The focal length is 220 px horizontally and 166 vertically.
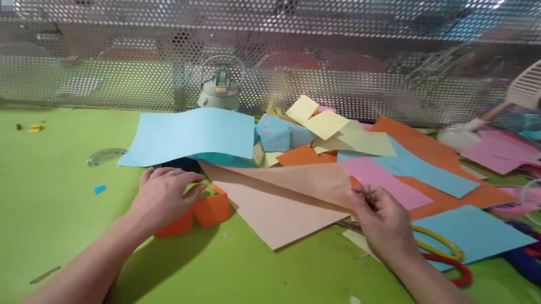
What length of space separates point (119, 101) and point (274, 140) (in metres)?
0.533

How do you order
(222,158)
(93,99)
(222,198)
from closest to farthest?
1. (222,198)
2. (222,158)
3. (93,99)

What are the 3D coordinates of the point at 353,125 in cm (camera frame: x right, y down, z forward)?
(19.0, -8.3, 62.1)

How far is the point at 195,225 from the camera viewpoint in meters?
0.311

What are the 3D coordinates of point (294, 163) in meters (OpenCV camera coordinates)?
(0.047, 0.032, 0.503)

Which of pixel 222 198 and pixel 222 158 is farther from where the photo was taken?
pixel 222 158

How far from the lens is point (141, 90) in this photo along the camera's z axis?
2.347 ft

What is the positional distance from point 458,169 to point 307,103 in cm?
39.8

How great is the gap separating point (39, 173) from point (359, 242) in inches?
23.40

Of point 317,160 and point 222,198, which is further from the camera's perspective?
point 317,160

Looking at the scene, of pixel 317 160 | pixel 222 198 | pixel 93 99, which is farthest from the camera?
pixel 93 99

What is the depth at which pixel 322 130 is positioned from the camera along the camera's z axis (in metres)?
0.496

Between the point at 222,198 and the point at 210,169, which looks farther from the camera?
the point at 210,169

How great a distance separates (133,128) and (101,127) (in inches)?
3.43

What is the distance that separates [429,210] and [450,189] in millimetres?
104

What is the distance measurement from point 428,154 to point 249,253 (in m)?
0.533

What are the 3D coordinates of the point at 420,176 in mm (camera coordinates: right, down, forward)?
(298, 69, 570)

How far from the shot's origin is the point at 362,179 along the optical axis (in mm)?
516

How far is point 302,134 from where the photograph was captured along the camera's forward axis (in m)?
0.522

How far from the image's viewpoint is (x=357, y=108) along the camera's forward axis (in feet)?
2.906

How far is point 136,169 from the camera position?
38.7 cm

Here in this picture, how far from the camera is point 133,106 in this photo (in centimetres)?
59.7

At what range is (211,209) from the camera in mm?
326
